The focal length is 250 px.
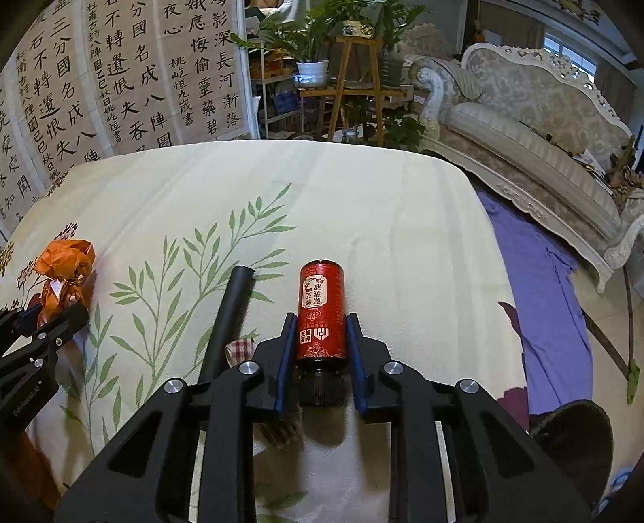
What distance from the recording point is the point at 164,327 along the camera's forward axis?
0.412 feet

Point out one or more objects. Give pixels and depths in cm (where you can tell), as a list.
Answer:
- sofa (536, 132)
- checked cloth scrap (241, 351): 10.6 cm
- purple cloth (540, 302)
- red bottle (321, 310): 10.8 cm

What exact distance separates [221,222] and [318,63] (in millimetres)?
1121

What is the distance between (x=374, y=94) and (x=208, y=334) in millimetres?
1278

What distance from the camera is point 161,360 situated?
112 mm

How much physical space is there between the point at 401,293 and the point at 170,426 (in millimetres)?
130

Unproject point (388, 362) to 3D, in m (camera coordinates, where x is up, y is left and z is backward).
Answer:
(-0.034, -0.022, -0.078)

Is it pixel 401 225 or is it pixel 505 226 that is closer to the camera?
pixel 401 225

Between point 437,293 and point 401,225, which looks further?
point 401,225

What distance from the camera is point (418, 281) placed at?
144 millimetres

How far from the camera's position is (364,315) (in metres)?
0.132

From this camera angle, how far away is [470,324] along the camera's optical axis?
0.407 ft

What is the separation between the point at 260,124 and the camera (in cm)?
115.4

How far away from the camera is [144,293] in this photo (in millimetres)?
140

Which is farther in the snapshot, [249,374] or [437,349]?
[437,349]

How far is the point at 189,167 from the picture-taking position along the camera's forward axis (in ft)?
0.798

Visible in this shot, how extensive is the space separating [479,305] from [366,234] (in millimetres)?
90

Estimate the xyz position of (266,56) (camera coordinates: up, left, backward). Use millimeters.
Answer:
(1103, 299, -989)
